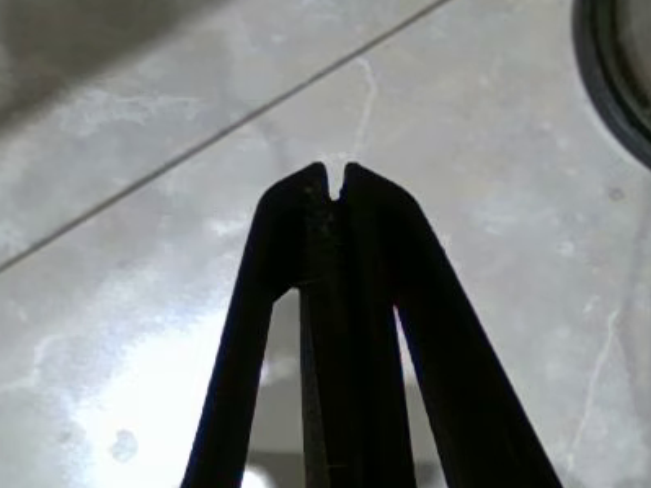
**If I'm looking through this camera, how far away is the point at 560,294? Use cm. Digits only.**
68.7

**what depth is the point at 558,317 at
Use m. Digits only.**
0.685

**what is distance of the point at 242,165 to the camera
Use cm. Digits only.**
68.6

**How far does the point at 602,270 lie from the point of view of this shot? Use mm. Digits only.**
692

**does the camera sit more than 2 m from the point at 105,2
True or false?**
false

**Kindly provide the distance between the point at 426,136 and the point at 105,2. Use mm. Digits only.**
229

